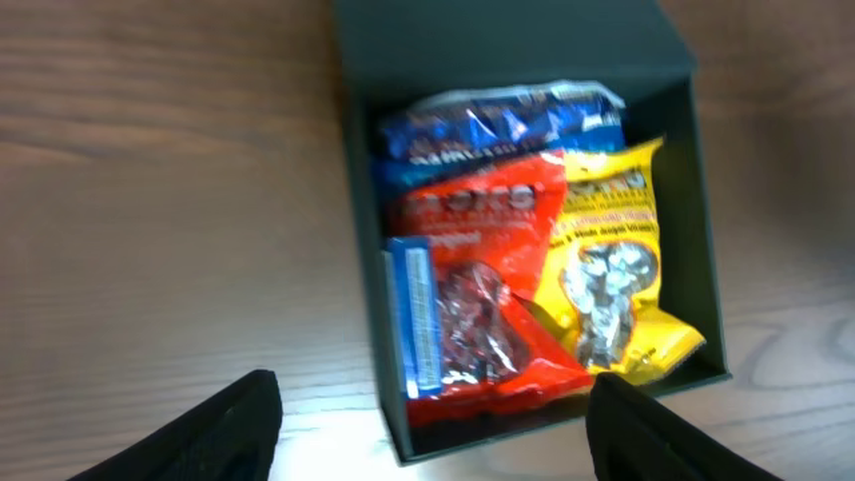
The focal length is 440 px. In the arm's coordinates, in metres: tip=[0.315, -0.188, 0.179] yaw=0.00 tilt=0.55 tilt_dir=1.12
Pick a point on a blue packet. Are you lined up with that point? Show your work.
Blue packet: pixel (410, 278)
Spot straight below the gripper: (353, 301)
Offset right in the picture: about 0.020 m
Offset up in the picture: about 0.019 m
Picture right, in the arm's axes = (cos(yaw), sin(yaw)) = (cos(0.00), sin(0.00)) = (1.000, 0.000)
Picture up, in the arm's axes = (-sin(yaw), cos(yaw)) = (0.000, 1.000)
Move = offset right * picture right + offset up * picture up = 0.020 * (1.000, 0.000) + 0.019 * (0.000, 1.000) = (0.020, 0.019) m
New position = tip + move = (0.315, -0.188) + (0.020, 0.019) = (0.335, -0.169) m
Distance to move = sqrt(0.020^2 + 0.019^2) = 0.028 m
Lined up (within 0.02 m)? 0.028 >= 0.02, so no
